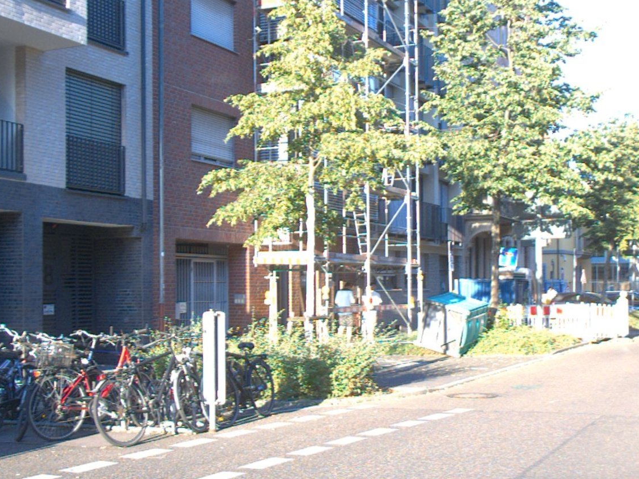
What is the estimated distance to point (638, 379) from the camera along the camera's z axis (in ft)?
50.8

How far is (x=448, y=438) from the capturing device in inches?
371

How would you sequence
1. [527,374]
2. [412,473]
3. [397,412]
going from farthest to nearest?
[527,374], [397,412], [412,473]

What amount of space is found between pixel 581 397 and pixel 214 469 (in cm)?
669

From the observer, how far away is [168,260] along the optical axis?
20.5 meters

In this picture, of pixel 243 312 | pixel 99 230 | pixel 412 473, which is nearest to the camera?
pixel 412 473

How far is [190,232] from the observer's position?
839 inches

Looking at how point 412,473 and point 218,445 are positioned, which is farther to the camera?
point 218,445

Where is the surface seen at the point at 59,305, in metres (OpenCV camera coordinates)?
(-5.38, 1.31, 19.20)

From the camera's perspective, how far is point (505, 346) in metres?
22.6

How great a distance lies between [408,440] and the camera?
940 centimetres

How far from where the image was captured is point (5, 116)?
672 inches

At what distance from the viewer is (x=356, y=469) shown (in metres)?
8.00

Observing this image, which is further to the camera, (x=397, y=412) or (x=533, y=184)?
(x=533, y=184)

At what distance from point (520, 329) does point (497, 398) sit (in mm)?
11637

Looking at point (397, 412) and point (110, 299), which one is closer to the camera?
point (397, 412)

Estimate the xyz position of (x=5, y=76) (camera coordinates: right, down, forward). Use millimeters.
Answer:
(-5711, -2837, 17111)

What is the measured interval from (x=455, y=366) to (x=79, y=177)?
843 cm

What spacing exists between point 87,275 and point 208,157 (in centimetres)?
413

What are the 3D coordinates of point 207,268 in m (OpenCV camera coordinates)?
(-2.92, 0.74, 24.24)

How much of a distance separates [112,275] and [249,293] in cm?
446

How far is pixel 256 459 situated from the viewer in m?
8.59

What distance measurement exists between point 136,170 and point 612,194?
2474cm
